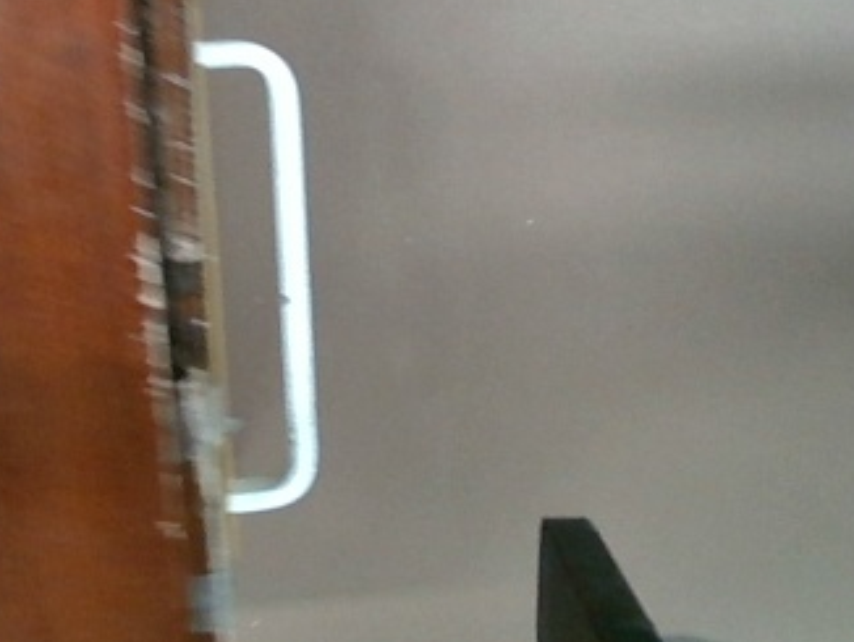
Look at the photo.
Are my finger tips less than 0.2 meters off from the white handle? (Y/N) N.
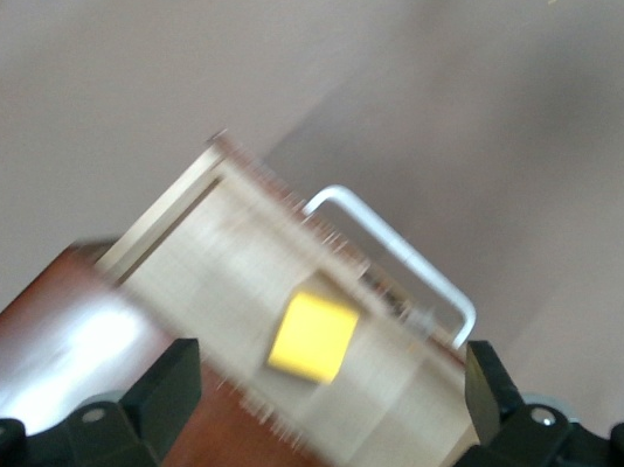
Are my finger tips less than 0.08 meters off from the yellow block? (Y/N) N.
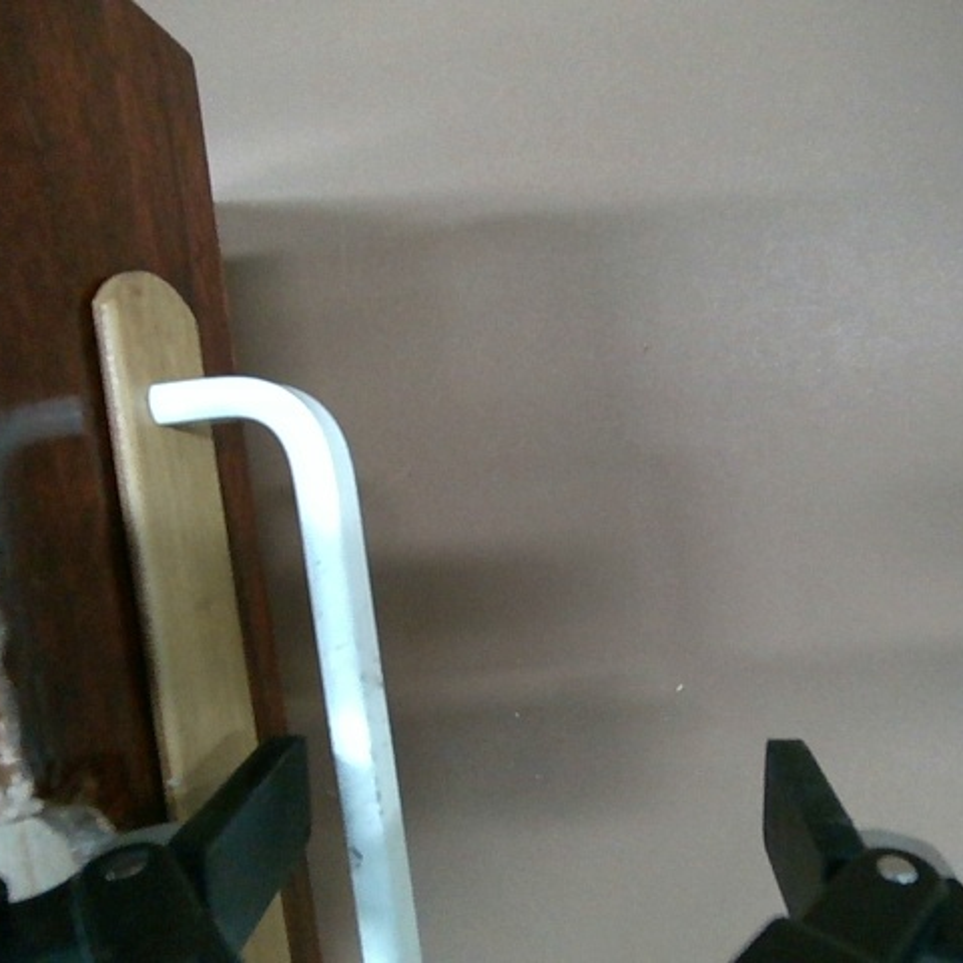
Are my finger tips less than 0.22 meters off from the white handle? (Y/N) Y.
